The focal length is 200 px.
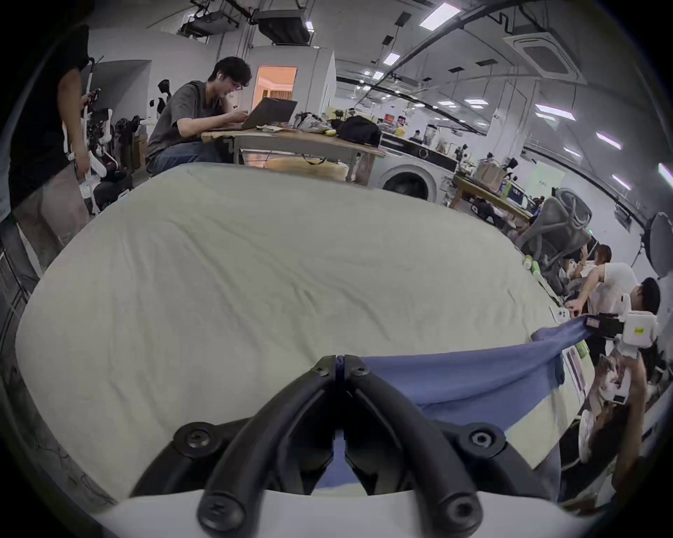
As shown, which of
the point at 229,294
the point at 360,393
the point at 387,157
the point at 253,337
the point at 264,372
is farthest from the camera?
the point at 387,157

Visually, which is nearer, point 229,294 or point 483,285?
point 229,294

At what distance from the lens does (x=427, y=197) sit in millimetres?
1293

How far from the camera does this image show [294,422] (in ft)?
0.19

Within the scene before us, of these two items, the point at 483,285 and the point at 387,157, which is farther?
the point at 387,157

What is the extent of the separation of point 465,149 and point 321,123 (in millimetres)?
6306

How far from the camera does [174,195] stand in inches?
18.33

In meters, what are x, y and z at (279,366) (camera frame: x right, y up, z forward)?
(-0.070, -0.119, 0.221)

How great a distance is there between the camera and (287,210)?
1.707 ft

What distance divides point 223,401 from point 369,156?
132.7 centimetres

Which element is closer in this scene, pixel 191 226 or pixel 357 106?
pixel 191 226

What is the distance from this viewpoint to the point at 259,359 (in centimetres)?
22.1

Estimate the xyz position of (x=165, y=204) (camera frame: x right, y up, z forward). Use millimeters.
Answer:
(-493, 188, 417)

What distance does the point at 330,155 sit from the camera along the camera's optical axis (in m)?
1.06

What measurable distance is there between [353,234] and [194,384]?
448 millimetres

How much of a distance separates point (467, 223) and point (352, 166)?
2.583ft

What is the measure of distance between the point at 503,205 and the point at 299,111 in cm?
556.1

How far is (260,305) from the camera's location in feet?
0.92

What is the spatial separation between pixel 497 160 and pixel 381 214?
6.46m

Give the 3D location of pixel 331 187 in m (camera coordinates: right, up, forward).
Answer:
(-0.023, 0.333, 0.763)

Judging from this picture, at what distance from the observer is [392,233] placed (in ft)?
1.81

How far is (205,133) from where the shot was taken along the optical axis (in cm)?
71.7

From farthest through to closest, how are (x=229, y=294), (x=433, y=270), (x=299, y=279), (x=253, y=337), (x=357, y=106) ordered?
(x=357, y=106)
(x=433, y=270)
(x=299, y=279)
(x=229, y=294)
(x=253, y=337)
